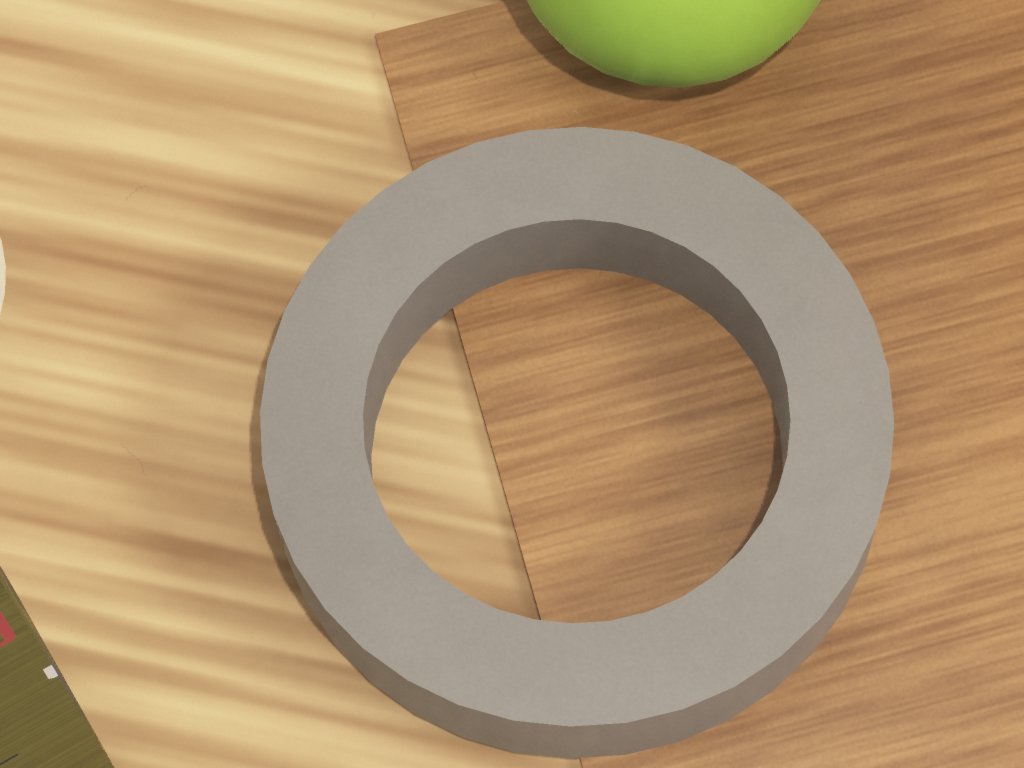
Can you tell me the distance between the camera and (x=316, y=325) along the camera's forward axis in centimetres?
58.1

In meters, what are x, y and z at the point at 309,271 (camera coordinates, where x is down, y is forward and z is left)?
(-0.020, 0.585, 0.037)

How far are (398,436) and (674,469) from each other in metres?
0.052

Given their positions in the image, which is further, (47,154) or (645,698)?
(47,154)

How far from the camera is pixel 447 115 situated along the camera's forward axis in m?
0.621

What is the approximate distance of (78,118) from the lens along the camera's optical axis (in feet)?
2.051

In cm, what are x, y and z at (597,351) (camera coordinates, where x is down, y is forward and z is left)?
(-0.6, 60.4, -1.6)

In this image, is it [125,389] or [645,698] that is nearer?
[645,698]

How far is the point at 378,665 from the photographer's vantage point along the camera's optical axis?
1.852 ft

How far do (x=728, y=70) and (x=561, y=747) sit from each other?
0.420 ft

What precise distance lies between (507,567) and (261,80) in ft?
0.360

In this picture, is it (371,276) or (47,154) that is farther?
(47,154)

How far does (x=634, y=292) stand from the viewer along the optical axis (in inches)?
23.92

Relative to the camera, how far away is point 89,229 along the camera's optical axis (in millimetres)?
617

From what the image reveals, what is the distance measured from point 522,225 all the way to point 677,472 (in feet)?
0.178

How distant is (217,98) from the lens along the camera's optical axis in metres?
0.626

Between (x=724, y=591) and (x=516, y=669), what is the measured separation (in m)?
0.039

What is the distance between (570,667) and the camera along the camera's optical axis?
559mm

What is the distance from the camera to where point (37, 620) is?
591mm

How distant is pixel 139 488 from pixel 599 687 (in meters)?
0.100

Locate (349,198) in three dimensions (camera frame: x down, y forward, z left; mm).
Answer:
(-36, 618, 31)
